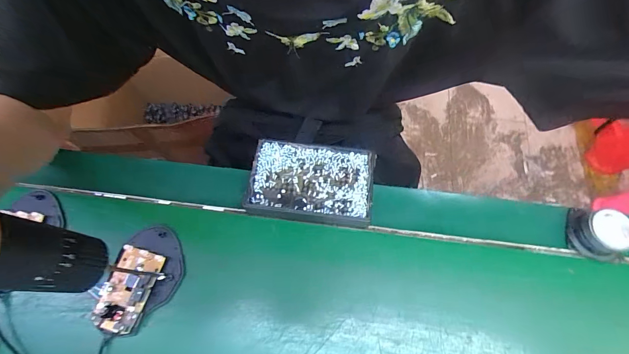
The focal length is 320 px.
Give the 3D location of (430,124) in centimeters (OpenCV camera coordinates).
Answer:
(45.2, -20.5, 125.6)

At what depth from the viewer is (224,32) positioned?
12.89 inches

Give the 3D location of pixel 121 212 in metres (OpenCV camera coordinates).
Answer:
(-0.241, 0.044, 0.392)

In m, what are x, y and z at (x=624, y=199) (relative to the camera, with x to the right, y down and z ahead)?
(1.054, 0.077, 1.092)

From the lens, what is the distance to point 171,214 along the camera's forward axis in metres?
0.414

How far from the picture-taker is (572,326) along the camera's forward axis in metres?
0.386

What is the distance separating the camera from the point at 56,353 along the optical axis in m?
0.304

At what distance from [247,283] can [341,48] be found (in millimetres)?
322

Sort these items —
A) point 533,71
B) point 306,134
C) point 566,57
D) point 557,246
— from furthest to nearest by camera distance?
point 306,134, point 557,246, point 533,71, point 566,57

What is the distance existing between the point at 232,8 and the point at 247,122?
0.801 feet

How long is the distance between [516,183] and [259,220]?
1.063 meters

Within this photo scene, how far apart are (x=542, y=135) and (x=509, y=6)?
1.210 metres

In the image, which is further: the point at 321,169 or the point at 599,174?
the point at 599,174

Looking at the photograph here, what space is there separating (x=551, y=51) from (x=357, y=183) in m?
0.210

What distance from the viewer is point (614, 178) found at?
113.0 centimetres

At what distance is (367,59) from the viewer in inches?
13.55

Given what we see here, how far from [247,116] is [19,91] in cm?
27.6

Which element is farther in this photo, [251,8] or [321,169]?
[321,169]

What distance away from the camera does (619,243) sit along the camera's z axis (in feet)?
1.037

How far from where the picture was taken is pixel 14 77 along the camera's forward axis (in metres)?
0.293

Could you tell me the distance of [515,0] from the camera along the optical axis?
0.800 feet

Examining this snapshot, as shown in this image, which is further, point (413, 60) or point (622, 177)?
point (622, 177)

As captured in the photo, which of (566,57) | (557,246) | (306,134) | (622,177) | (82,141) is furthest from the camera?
(622,177)
